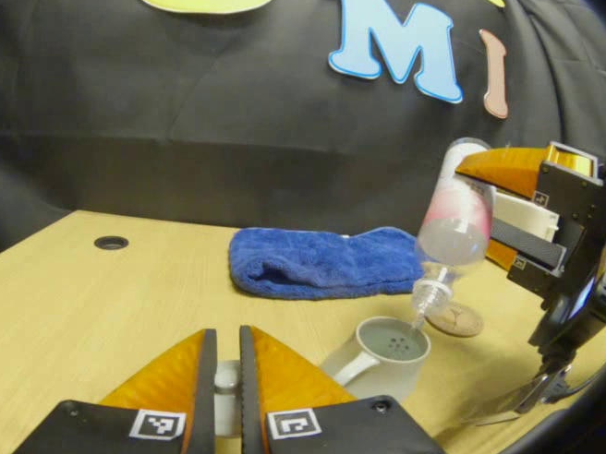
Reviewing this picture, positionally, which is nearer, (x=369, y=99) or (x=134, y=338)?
(x=134, y=338)

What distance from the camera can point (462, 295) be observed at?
44.3 centimetres

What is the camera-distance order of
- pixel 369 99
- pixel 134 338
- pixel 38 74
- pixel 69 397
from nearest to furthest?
pixel 69 397
pixel 134 338
pixel 38 74
pixel 369 99

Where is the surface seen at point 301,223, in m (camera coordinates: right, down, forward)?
(-0.003, -0.008, 0.655)

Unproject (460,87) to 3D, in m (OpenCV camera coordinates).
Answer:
(0.446, -0.388, 0.619)

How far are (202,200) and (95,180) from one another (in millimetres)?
235

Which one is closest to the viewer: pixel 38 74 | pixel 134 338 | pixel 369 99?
pixel 134 338

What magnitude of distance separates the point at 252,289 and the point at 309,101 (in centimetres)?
42.4

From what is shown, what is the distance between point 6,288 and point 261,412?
0.361 metres

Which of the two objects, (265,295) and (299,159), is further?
(299,159)

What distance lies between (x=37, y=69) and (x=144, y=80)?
238 millimetres

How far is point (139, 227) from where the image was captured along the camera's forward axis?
0.514m

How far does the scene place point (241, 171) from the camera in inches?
22.26

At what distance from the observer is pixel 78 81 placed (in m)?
0.372

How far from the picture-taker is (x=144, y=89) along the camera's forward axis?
439 millimetres

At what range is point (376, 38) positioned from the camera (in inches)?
20.92

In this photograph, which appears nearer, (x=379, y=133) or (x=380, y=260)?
(x=380, y=260)

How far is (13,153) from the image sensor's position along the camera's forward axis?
0.361 m

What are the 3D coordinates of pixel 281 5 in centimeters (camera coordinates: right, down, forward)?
(-0.6, -52.0, 45.8)

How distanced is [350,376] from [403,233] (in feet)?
1.452

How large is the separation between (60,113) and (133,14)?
0.907 feet

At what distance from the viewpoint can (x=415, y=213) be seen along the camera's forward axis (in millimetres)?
725

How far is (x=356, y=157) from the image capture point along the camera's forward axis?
2.041 feet
